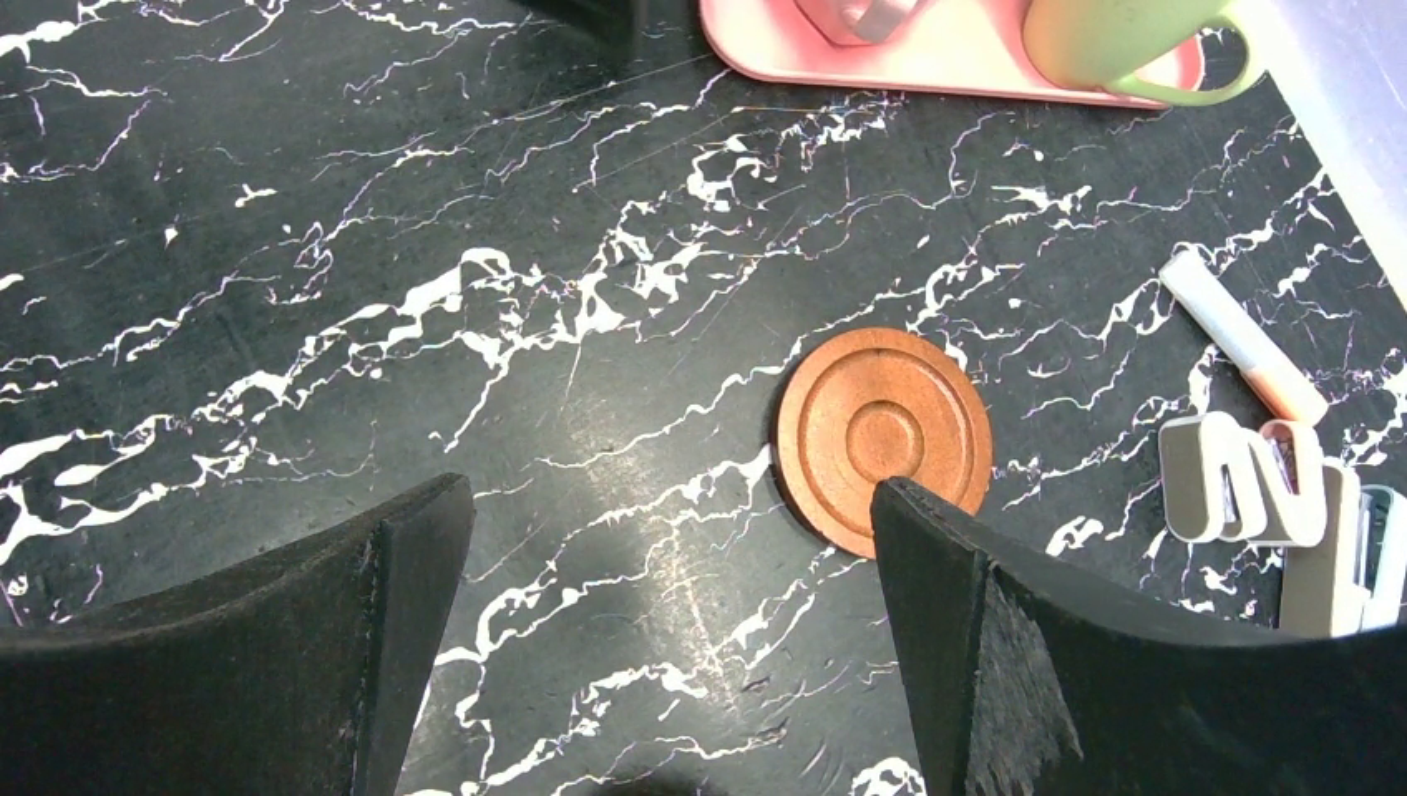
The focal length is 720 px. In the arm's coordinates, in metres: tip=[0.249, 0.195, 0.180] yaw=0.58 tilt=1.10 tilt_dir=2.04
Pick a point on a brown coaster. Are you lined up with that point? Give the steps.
Brown coaster: at (881, 415)
Going straight down, the gripper lands at: (598, 528)
Error right in the picture ≈ 0.131 m
Error up in the picture ≈ 0.054 m
Picture right, in the arm's axes = (cos(yaw), sin(yaw)) = (cos(0.58), sin(0.58)) = (0.836, 0.548)
Picture up, in the arm's axes = (-sin(yaw), cos(yaw)) = (-0.548, 0.836)
Move = error right × picture right + error up × picture up = 0.131 × (0.836, 0.548) + 0.054 × (-0.548, 0.836) = (0.080, 0.117) m
Target = tip + move = (0.249, 0.195) + (0.080, 0.117) = (0.329, 0.312) m
Distance to move = √(0.080² + 0.117²) = 0.142 m
Lined up (within 0.02 m)? 0.142 ≥ 0.02, so no
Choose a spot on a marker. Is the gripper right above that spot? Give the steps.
Marker: at (1286, 390)
Going straight down, the gripper lands at: (598, 528)
Error right in the picture ≈ 0.367 m
Error up in the picture ≈ 0.074 m
Picture right, in the arm's axes = (cos(yaw), sin(yaw)) = (cos(0.58), sin(0.58)) = (0.836, 0.548)
Picture up, in the arm's axes = (-sin(yaw), cos(yaw)) = (-0.548, 0.836)
Move = error right × picture right + error up × picture up = 0.367 × (0.836, 0.548) + 0.074 × (-0.548, 0.836) = (0.266, 0.263) m
Target = tip + move = (0.249, 0.195) + (0.266, 0.263) = (0.515, 0.458) m
Distance to move = √(0.266² + 0.263²) = 0.374 m
Lined up (within 0.02 m)? 0.374 ≥ 0.02, so no
